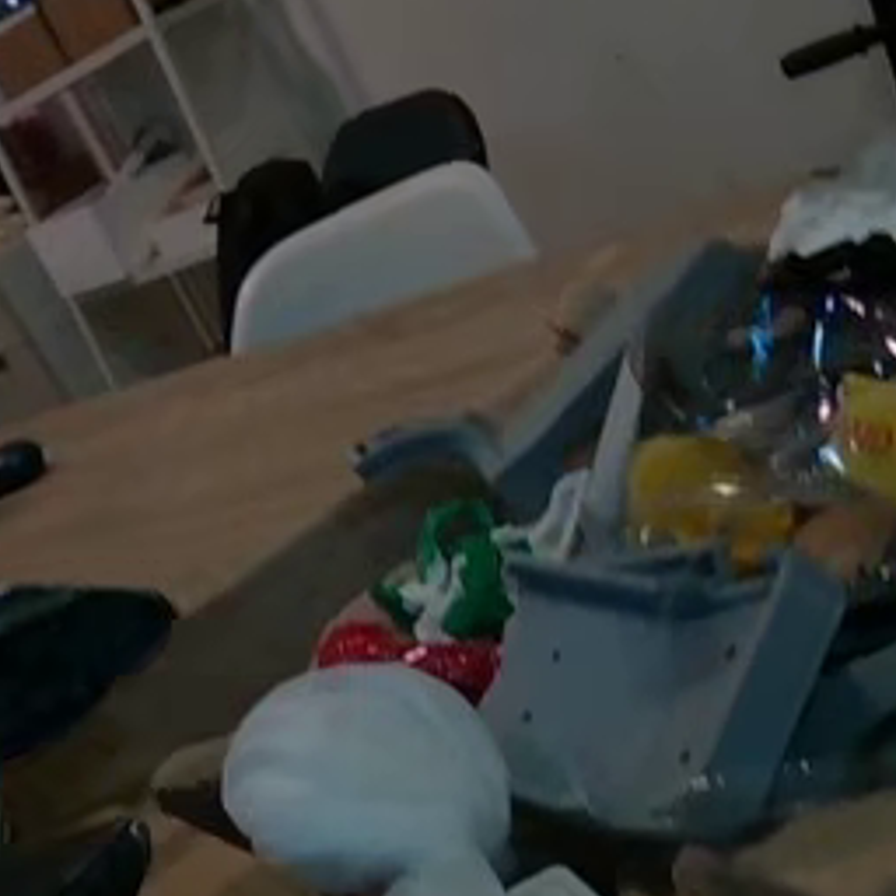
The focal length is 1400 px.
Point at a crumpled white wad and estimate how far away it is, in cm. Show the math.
Location: (369, 782)
Edge pixels: (221, 796), (502, 761)
Size in the image = √((502 - 221)² + (796 - 761)²) = 283 px
Real size ≈ 4.4 cm
Depth = focal length × real size / size in the image = 1400 × 4.4 / 283 = 21.8 cm
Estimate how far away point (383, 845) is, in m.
0.200
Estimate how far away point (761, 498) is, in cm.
25.4
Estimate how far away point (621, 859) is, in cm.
22.4
